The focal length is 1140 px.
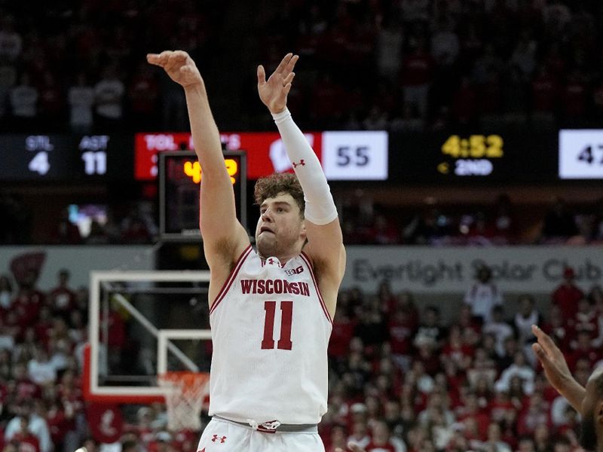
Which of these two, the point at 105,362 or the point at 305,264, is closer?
the point at 305,264

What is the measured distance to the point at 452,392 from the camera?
15227 mm

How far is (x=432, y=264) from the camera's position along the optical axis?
1800 centimetres

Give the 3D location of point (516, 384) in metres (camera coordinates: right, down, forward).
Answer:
(2.78, 2.05, 14.73)

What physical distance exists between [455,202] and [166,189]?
12.2m

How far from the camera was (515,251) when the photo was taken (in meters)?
17.9

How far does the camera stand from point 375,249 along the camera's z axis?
710 inches

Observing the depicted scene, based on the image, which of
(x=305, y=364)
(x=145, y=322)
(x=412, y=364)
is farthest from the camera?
(x=412, y=364)

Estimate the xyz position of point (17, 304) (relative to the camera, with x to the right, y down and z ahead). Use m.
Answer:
(-4.48, 1.24, 18.03)

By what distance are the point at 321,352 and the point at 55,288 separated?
45.6 ft

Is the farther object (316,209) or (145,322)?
(145,322)

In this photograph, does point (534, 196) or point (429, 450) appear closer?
point (429, 450)

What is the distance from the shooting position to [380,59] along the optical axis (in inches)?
752

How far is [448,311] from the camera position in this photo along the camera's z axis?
707 inches

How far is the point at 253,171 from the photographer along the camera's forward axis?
52.5ft

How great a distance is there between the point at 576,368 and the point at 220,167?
11411mm

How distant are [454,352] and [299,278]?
36.5ft

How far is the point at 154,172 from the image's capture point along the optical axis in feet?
55.0

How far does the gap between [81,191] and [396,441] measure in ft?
33.8

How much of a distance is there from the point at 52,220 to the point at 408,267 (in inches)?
314

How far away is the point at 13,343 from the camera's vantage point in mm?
17266

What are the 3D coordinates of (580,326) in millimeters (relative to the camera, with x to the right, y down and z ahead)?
(4021, 1453, 16484)

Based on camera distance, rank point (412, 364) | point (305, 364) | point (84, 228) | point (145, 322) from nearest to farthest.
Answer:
point (305, 364)
point (145, 322)
point (412, 364)
point (84, 228)
